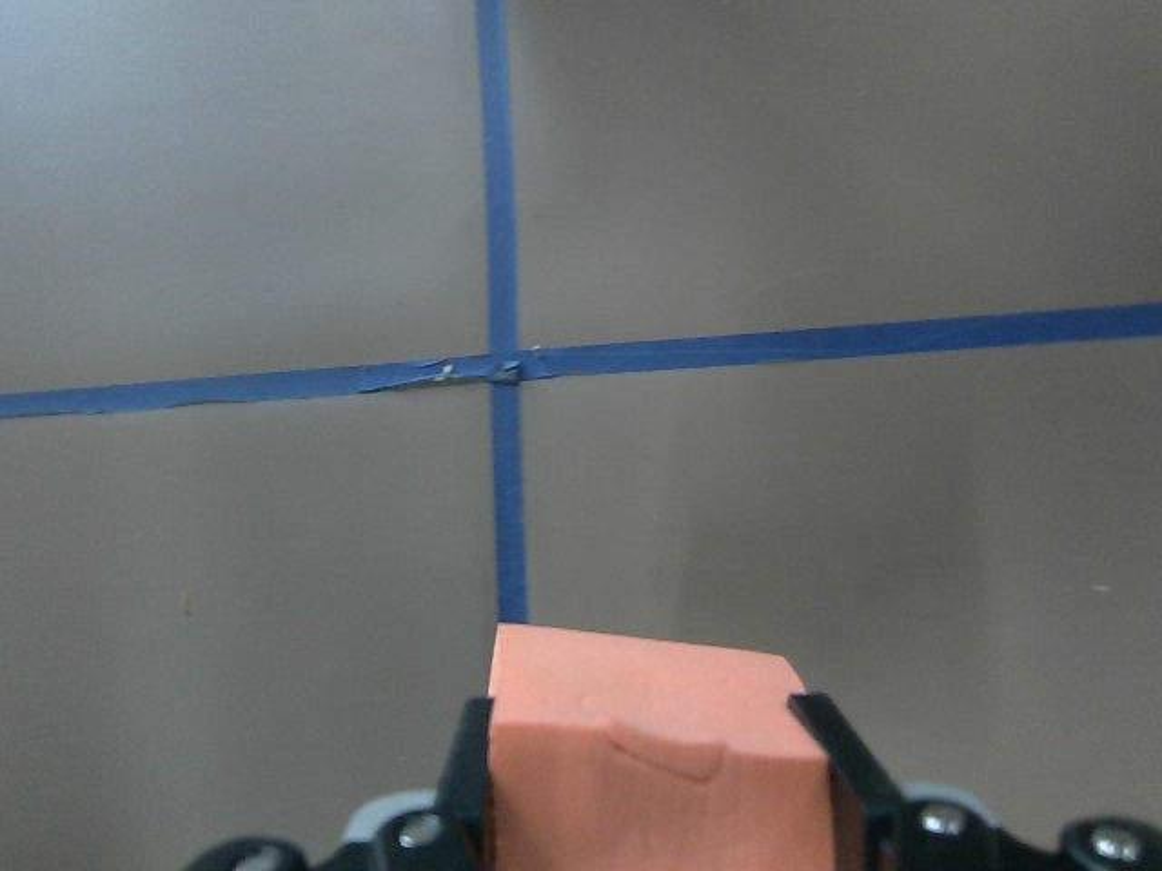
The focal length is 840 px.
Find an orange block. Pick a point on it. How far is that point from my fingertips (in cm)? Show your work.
Where the fingertips would meet: pixel (646, 739), depth ≈ 16.0 cm
Orange block: pixel (643, 753), depth ≈ 13.3 cm
Forward = object depth - fingertip depth = 13.3 - 16.0 = -2.7 cm
Right of the fingertips ≈ -0.2 cm
Down from the fingertips ≈ -0.7 cm
Total distance = sqrt(forward^2 + right^2 + down^2) = sqrt((-2.7)^2 + (-0.2)^2 + (-0.7)^2) = 2.8 cm
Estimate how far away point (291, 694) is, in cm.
27.7
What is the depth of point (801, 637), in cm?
25.4
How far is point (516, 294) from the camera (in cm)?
27.5
